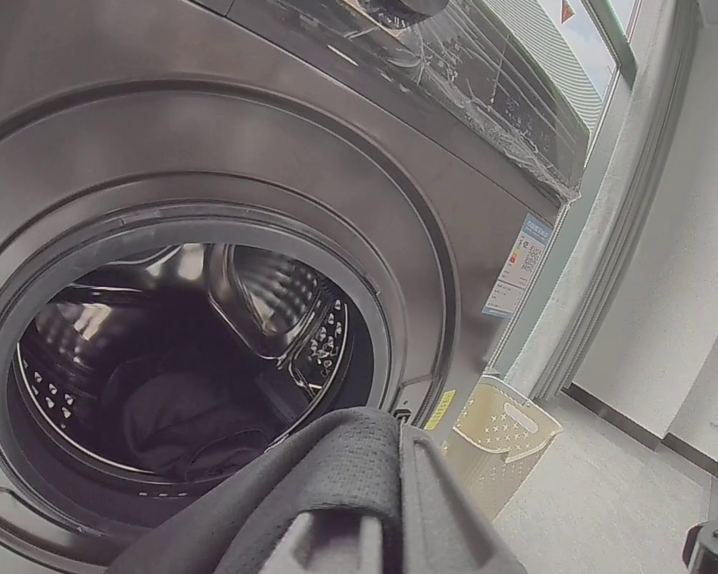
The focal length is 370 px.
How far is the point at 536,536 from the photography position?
888 millimetres

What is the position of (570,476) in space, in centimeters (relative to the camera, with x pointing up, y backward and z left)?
(-77.4, -126.6, -81.2)

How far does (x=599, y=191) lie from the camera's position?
165.3cm

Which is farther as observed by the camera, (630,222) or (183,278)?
(630,222)

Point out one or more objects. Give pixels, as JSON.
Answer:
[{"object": "garment", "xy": [271, 515]}]

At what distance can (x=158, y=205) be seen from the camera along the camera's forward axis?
185 millimetres

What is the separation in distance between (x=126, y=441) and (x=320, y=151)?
0.339 m

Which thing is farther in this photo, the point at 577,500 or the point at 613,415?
the point at 613,415

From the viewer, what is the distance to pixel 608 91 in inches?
64.15

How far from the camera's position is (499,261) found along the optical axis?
1.121 feet

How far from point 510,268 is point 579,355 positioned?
2.117m

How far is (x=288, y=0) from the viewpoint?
6.16 inches

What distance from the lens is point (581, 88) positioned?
149.8 cm

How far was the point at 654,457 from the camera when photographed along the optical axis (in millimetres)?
1674

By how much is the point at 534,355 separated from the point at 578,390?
70.3 centimetres

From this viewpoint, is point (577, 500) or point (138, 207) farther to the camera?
point (577, 500)

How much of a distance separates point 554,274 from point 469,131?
1833 mm

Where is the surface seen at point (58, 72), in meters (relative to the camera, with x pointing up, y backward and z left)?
(0.095, -0.128, 0.144)
